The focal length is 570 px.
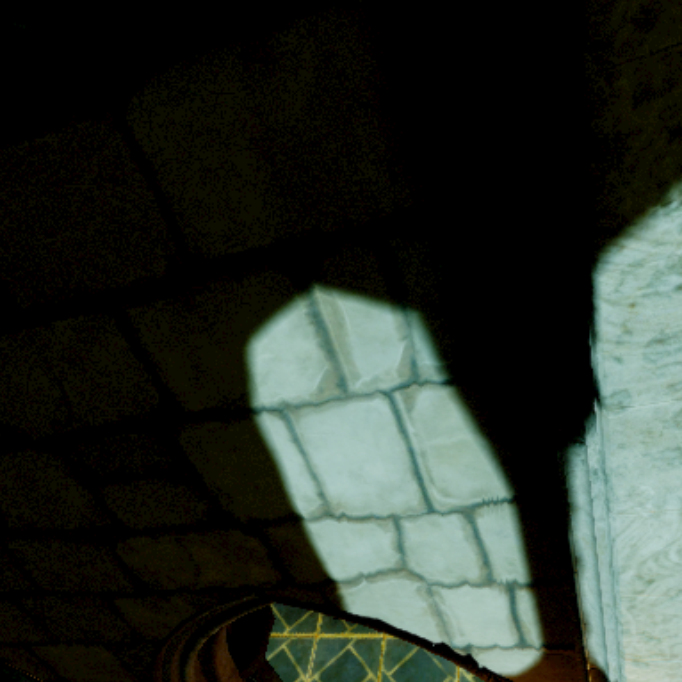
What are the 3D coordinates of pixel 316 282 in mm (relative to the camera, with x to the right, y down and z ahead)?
(-68, -143, 1506)

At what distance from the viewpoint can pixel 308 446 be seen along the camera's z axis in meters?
1.82

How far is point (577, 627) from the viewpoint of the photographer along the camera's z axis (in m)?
2.10

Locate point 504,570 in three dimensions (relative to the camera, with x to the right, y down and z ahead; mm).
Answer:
(589, 836, 1999)

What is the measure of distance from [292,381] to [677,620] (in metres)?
1.43

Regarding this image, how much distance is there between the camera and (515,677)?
7.79 ft

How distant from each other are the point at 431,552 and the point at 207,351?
1085mm

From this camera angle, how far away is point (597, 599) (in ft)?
6.29

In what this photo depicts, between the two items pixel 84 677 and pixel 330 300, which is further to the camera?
pixel 84 677

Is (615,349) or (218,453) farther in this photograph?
(218,453)

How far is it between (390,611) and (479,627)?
1.18ft

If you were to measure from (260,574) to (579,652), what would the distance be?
132 centimetres

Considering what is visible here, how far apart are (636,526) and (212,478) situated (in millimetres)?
1345

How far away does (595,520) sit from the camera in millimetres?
1661

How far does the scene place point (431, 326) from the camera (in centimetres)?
151

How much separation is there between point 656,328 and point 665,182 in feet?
1.03

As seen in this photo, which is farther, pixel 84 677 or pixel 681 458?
pixel 84 677

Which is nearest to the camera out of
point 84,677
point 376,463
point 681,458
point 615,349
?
point 615,349

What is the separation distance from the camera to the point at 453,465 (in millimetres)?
1759

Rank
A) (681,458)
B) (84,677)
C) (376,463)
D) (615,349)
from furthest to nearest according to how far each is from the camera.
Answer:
(84,677) → (376,463) → (681,458) → (615,349)

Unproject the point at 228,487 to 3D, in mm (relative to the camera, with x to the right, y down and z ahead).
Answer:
(-407, 535, 1992)

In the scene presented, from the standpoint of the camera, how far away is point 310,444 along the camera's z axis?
1.81 m

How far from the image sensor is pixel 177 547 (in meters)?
2.27
